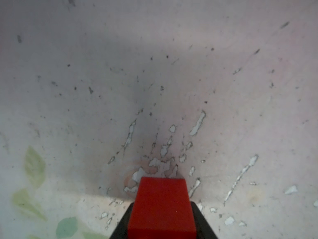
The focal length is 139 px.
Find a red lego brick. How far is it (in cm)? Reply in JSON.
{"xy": [161, 218], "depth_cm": 6.9}
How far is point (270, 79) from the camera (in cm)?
8.0
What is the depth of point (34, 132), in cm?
9.4
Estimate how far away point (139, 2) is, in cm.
7.3
